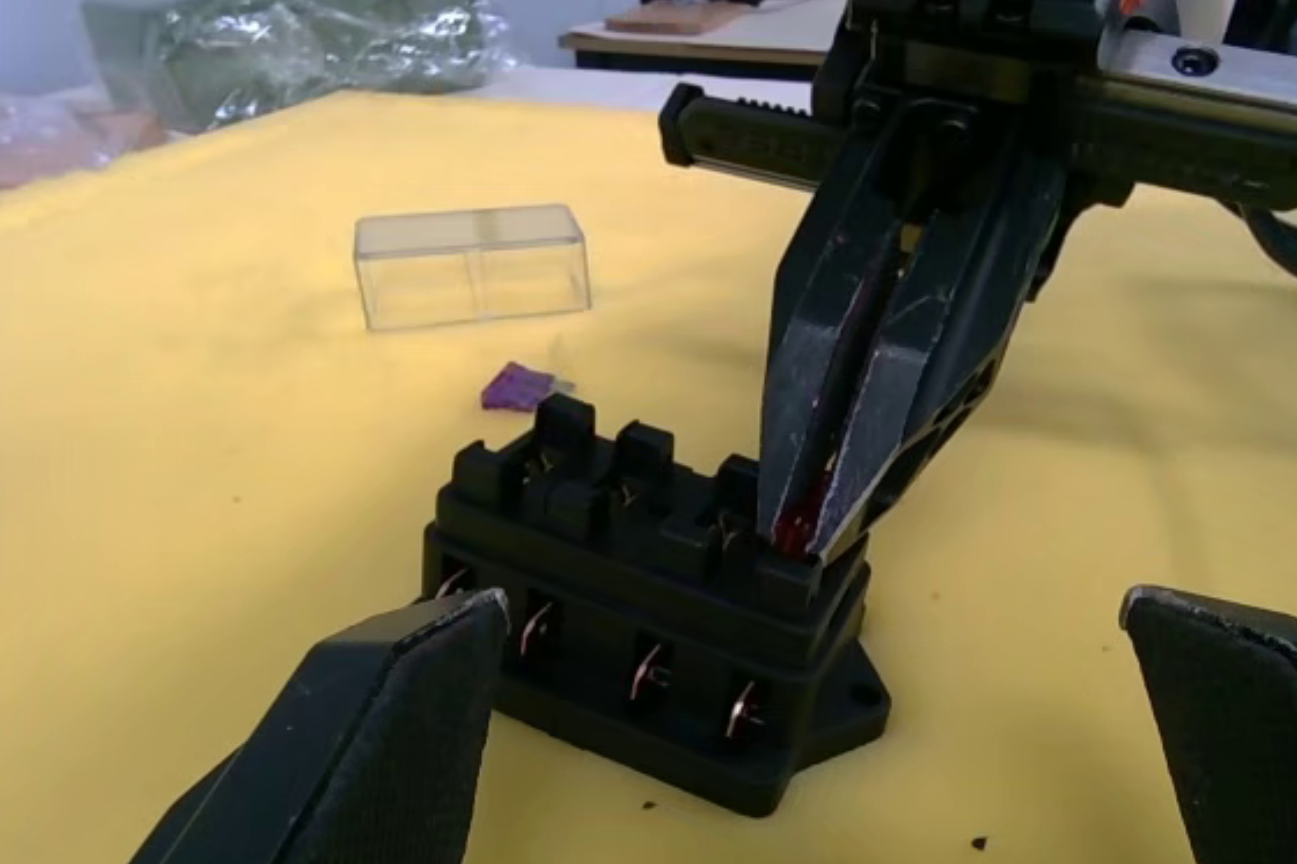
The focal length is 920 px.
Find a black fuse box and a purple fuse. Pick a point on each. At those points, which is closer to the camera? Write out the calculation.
Black fuse box: pixel (689, 654), depth: about 12.6 cm
Purple fuse: pixel (517, 387), depth: about 22.7 cm
Depths: 12.6 < 22.7
Closer: black fuse box
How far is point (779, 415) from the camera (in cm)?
12.6
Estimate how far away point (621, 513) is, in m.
0.133
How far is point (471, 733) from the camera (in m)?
0.095
